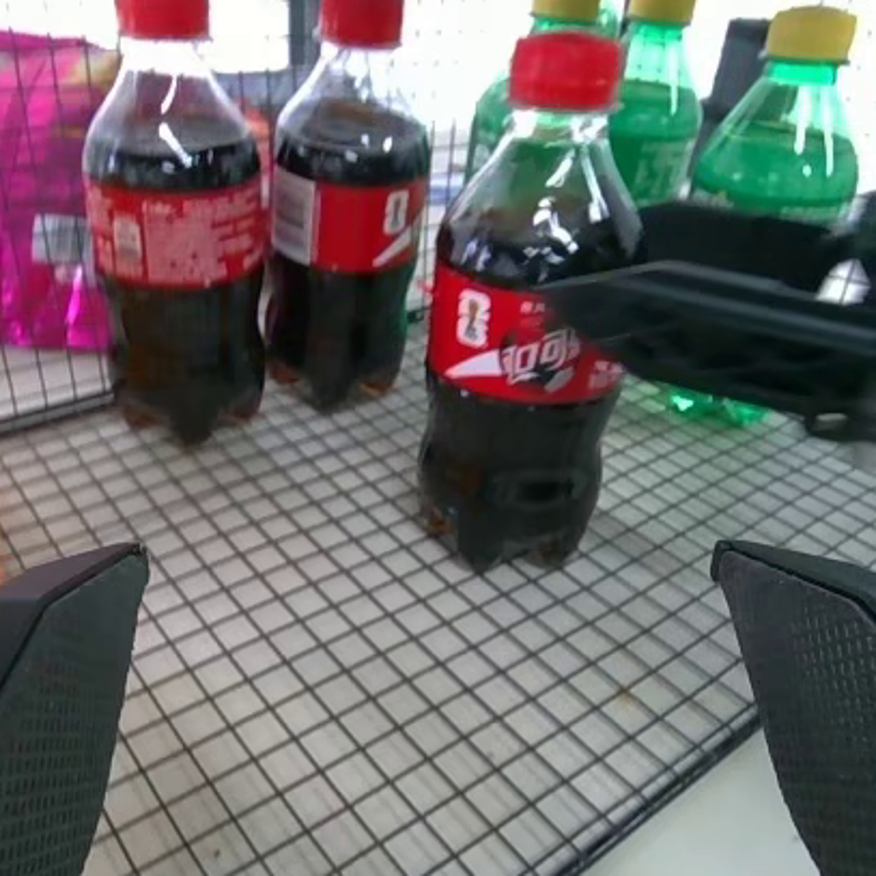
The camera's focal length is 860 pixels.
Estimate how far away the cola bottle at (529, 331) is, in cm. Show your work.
True size ≈ 15.1 cm
Opposite edges: (507, 557), (560, 32)
Size in pixels = sqrt((560 - 507)^2 + (557 - 32)^2) = 528 px
Distance = focal length * true size / size in pixels = 860 * 15.1 / 528 = 24.6 cm
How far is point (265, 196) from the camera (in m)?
0.31
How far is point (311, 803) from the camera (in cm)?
21.0
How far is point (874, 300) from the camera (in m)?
0.18
